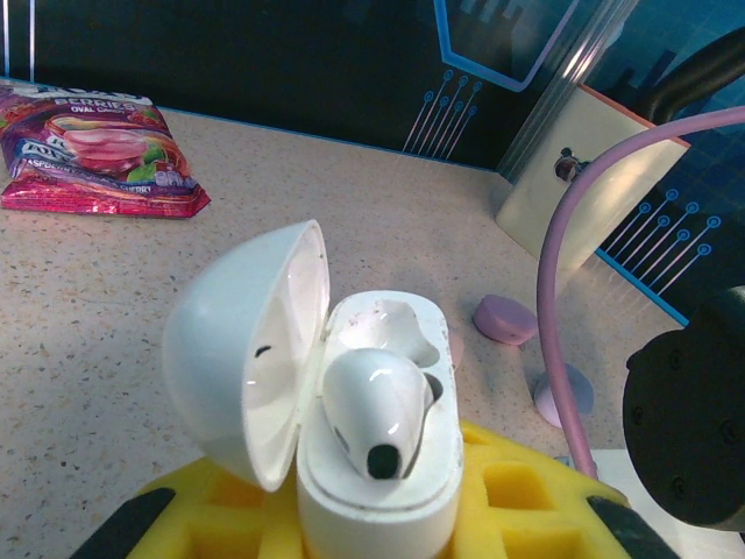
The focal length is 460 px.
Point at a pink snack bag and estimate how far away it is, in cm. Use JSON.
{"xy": [86, 151], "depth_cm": 31.5}
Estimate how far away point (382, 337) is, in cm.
7.8
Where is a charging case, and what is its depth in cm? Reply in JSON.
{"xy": [252, 338], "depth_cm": 4.9}
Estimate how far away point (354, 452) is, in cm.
5.0
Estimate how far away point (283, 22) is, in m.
0.523
